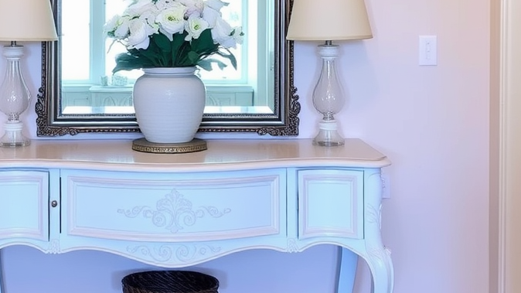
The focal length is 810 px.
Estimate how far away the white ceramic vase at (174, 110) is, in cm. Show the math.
Edge pixels: (169, 68), (169, 152)
Real size ≈ 27.3 cm
Size in pixels = 152 − 68 = 84 px
Distance from the camera = focal length × real size / size in pixels = 810 × 27.3 / 84 = 263.2 cm
